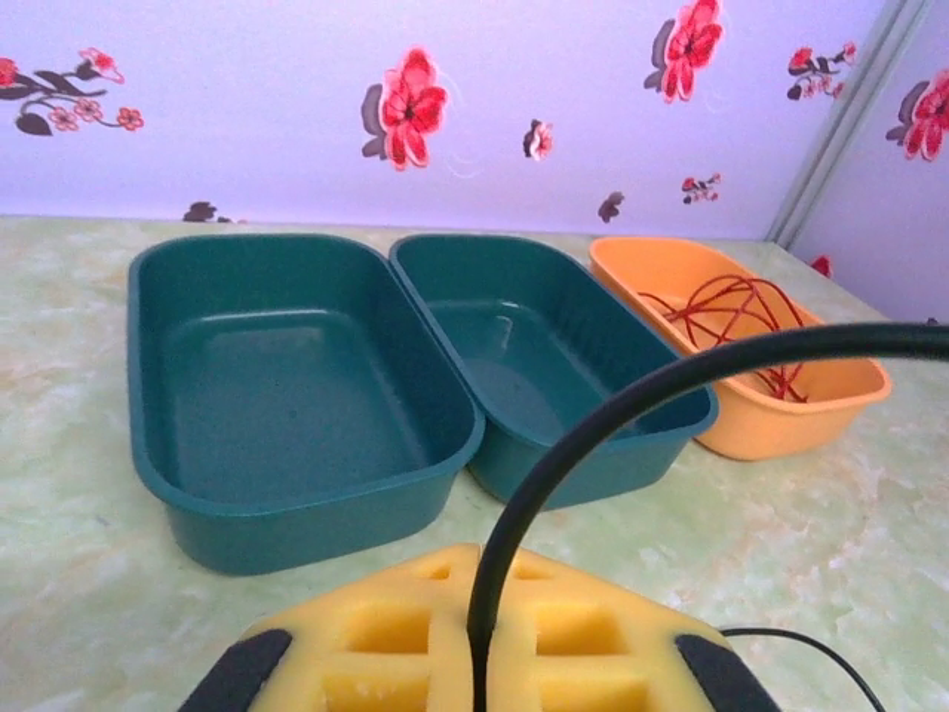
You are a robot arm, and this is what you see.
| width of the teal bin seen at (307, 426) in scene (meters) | 0.161 |
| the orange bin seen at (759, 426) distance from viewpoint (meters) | 0.387 |
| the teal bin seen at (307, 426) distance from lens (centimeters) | 35.8 |
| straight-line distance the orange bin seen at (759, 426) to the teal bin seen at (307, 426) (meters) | 0.295 |
